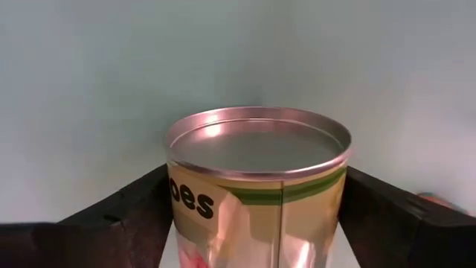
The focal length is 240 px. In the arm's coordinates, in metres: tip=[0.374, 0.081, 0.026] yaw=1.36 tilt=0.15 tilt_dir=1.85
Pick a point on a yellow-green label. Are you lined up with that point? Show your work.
Yellow-green label: pixel (256, 189)
Spot straight below the gripper: (260, 172)
Offset right in the image ≈ -0.010 m
Offset up in the image ≈ 0.015 m (measured parallel to the ground, though from here the point appears below the landing spot)
Image right, in the arm's axes = (cos(yaw), sin(yaw)) = (cos(1.36), sin(1.36)) = (0.209, 0.978)
Image up, in the arm's axes = (-sin(yaw), cos(yaw)) = (-0.978, 0.209)
Move = offset right × image right + offset up × image up = -0.010 × (0.209, 0.978) + 0.015 × (-0.978, 0.209) = (-0.017, -0.007) m
Target = tip + move = (0.374, 0.081) + (-0.017, -0.007) = (0.357, 0.074) m
Length of the move = √((-0.017)² + (-0.007)²) = 0.018 m
Lined up (within 0.02 m)? 0.018 < 0.02, so yes
